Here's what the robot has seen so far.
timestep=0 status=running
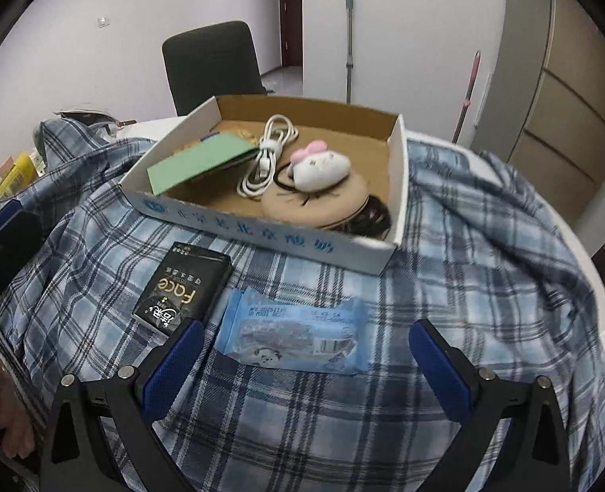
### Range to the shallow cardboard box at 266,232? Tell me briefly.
Around 16.1 centimetres.

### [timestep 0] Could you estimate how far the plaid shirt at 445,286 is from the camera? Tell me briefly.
It's roughly 16.2 centimetres from the lens.

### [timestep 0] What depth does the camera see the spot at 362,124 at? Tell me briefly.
The depth is 25.4 centimetres.

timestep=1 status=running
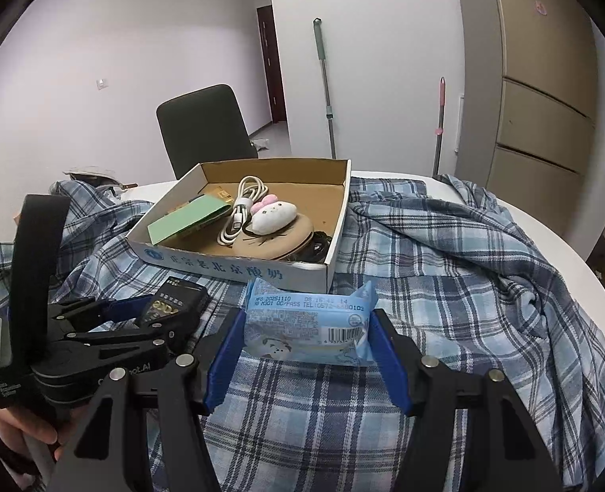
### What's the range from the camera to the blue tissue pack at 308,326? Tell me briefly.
10.7 centimetres from the camera.

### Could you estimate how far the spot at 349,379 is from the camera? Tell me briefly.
Approximately 14.9 centimetres.

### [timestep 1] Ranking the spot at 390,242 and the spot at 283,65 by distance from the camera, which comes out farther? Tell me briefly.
I'd go with the spot at 283,65.

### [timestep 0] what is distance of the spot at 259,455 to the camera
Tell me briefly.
9.8 centimetres.

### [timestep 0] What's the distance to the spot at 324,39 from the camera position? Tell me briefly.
Somewhere near 87.7 centimetres.

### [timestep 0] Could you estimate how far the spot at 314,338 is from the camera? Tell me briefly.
It's about 11.0 centimetres away.

